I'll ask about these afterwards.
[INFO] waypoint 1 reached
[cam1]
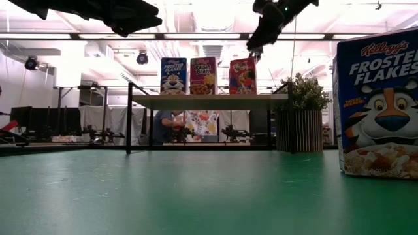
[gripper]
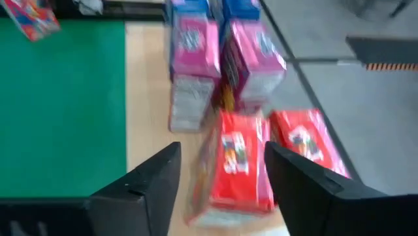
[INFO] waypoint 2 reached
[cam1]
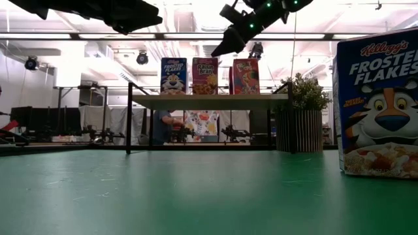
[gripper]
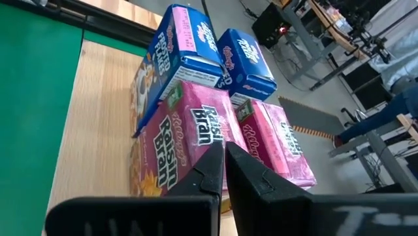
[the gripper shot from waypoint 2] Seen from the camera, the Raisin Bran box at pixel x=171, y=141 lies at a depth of 13 centimetres.
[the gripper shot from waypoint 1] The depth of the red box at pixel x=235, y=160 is 15 centimetres.
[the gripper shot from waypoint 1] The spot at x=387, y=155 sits 152 centimetres from the camera.
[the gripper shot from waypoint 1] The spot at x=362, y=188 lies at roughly 6 centimetres from the camera.
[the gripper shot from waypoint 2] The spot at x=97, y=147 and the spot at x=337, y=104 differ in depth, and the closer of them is the spot at x=97, y=147.
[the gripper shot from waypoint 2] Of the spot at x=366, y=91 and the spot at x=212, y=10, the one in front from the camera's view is the spot at x=212, y=10.
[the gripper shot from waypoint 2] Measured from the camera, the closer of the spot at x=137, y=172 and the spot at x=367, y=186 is the spot at x=137, y=172.
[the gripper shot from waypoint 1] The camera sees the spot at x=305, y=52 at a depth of 198 centimetres.
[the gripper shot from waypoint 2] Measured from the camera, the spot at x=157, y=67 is 19 centimetres away.
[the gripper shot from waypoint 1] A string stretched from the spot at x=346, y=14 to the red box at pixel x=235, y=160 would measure 315 centimetres.
